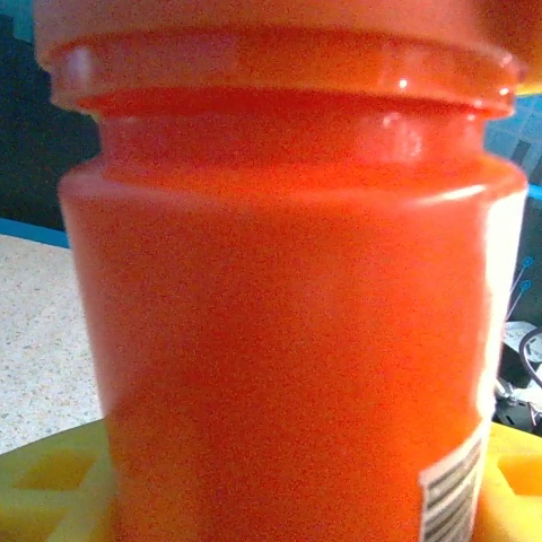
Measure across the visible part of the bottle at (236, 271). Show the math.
True size ≈ 5.5 cm
Edge pixels: (77, 271), (513, 271)
Apparent size = 513 − 77 = 436 px
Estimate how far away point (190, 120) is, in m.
0.046
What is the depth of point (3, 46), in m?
0.535
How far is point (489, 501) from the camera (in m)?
0.060
